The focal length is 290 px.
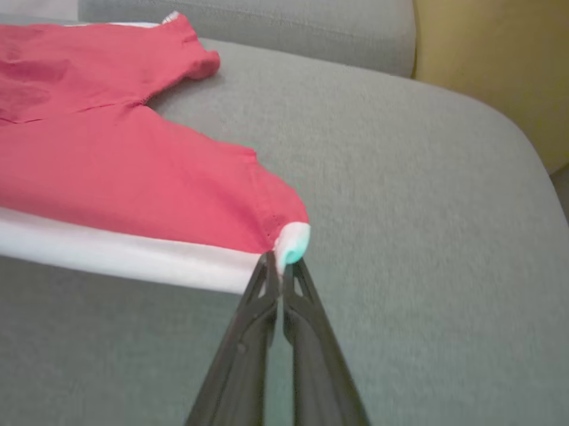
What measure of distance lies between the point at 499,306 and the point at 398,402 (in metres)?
0.119

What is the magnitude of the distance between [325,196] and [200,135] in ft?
0.381

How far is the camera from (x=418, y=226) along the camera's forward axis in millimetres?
251

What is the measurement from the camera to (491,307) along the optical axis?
0.737 ft

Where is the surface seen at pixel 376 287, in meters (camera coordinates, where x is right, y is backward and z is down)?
(0.068, -0.214, 0.055)

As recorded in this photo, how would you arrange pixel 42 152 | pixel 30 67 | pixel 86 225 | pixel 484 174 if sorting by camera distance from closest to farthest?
pixel 86 225
pixel 42 152
pixel 30 67
pixel 484 174

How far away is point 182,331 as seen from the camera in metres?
0.178

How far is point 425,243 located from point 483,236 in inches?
2.49

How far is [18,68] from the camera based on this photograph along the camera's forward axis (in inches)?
9.65

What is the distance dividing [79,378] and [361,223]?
0.220m

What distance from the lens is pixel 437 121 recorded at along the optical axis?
0.344 metres

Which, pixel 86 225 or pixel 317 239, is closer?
pixel 86 225

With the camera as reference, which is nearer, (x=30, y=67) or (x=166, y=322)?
(x=166, y=322)

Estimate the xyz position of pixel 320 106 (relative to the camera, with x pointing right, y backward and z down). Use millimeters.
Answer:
(38, -319, -113)

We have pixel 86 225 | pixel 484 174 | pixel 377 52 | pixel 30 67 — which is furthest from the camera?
pixel 377 52

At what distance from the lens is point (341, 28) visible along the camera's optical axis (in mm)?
469

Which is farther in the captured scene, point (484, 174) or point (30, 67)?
point (484, 174)

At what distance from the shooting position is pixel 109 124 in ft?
0.745

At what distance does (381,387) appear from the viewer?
18.1 centimetres

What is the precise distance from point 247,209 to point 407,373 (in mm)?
153

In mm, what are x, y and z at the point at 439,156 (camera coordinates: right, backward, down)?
(160, -308, -58)

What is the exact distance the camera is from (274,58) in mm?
364

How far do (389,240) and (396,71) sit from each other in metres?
0.377
